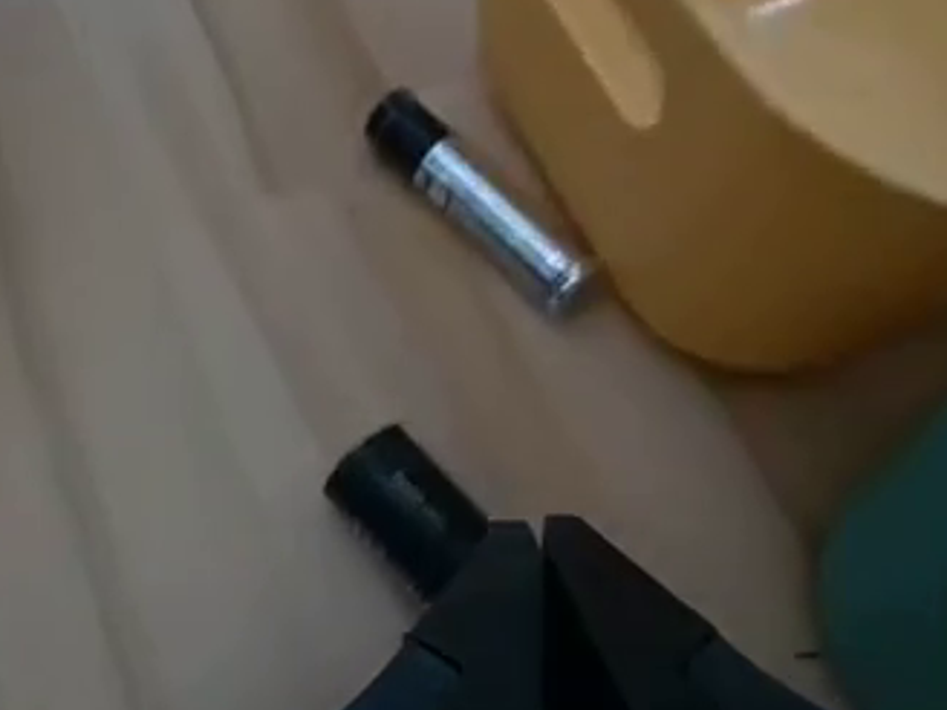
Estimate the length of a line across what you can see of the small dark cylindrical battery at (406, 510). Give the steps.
True span ≈ 1.3 cm
Endpoints: (375, 539), (446, 475)
Apparent span = sqrt((446 - 375)^2 + (539 - 475)^2) = 96 px
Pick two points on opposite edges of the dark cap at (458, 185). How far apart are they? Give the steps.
True span ≈ 4.4 cm
Endpoints: (376, 105), (574, 299)
Apparent span = sqrt((574 - 376)^2 + (299 - 105)^2) = 277 px
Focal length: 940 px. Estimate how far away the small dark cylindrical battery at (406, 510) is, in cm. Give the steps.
Depth = focal length * true span / apparent span = 940 * 1.3 / 96 = 12.7 cm
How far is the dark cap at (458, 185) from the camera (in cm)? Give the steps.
Depth = focal length * true span / apparent span = 940 * 4.4 / 277 = 14.9 cm
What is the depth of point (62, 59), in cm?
15.3
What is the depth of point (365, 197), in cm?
14.9
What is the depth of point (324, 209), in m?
0.15
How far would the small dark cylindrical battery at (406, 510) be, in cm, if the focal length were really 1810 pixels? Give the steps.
Depth = focal length * true span / apparent span = 1810 * 1.3 / 96 = 24.5 cm
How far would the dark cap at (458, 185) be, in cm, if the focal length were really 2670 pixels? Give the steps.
Depth = focal length * true span / apparent span = 2670 * 4.4 / 277 = 42.4 cm
